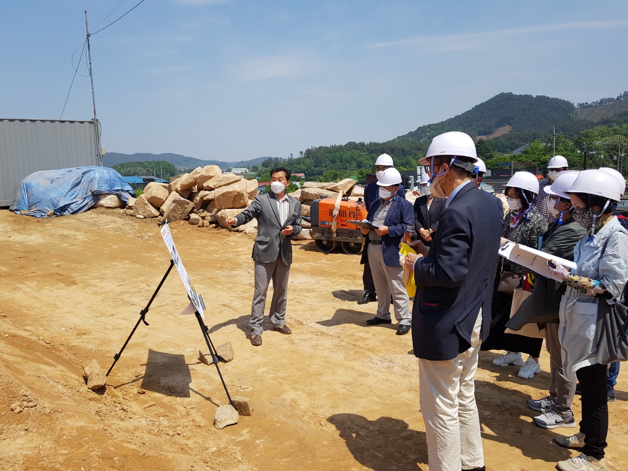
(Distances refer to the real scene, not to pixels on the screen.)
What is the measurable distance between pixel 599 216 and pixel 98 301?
738 cm

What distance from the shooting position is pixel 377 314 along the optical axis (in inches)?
269

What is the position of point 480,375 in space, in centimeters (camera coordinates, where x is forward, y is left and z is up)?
(508, -176, -148)

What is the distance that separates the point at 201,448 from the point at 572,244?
130 inches

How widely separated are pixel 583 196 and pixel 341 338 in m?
3.65

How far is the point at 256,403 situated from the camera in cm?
452

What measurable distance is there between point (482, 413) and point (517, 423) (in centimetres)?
29

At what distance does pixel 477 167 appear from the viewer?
444cm

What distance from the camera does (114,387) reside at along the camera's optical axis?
4.80 metres

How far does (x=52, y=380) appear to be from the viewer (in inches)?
176

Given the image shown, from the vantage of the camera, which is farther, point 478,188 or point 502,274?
point 502,274

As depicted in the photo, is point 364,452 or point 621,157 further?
point 621,157

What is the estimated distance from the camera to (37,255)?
11281mm

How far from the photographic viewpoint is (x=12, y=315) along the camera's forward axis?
7.00 m

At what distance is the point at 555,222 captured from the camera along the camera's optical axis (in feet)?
13.6

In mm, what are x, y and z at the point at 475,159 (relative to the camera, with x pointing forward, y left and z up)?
(3002, -1008, 472)

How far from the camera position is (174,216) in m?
15.2

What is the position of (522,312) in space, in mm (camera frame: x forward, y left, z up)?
(3916, -1699, -627)

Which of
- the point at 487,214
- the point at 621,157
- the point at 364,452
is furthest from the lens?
the point at 621,157

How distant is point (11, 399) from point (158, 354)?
2.22m

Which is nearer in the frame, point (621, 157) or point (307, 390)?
point (307, 390)

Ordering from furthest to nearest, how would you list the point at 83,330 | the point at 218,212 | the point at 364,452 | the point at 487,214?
the point at 218,212 → the point at 83,330 → the point at 364,452 → the point at 487,214

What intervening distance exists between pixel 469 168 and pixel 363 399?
2575 millimetres
